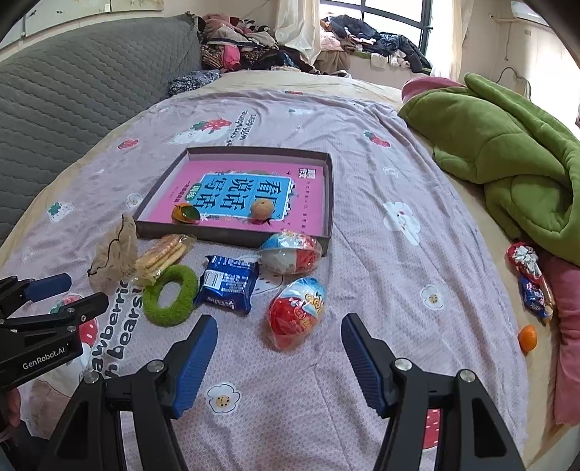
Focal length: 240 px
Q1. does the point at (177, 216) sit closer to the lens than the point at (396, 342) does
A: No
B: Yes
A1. A

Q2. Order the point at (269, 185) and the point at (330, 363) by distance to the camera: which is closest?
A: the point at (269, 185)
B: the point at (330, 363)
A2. B

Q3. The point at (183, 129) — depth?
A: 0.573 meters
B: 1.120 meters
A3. A

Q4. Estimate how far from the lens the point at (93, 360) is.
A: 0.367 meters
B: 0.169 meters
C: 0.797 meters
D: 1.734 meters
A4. B

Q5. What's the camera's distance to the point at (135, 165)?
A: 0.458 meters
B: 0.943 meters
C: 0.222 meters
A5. A

